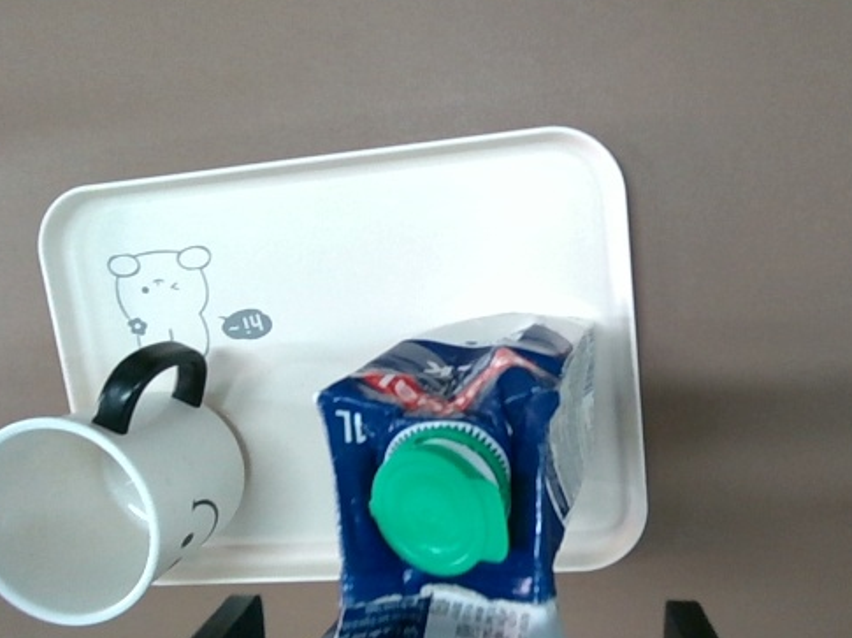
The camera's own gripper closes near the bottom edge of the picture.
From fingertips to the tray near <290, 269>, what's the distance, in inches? Distance from the claw tips to the tray near <290, 269> is estimated at 9.6 in.
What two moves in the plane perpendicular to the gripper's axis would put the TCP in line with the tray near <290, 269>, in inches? The sideways and vertical offset from the gripper's axis to the tray near <290, 269> is 4.1 in left and 3.5 in up.
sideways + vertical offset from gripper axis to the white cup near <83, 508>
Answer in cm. To line the gripper up with the white cup near <83, 508> in its own frame, it should move 21.3 cm left and 3.4 cm down.
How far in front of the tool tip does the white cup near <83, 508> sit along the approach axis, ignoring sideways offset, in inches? The forward offset of the white cup near <83, 508> from the gripper's fingertips along the gripper's pointing direction is 7.4 in.
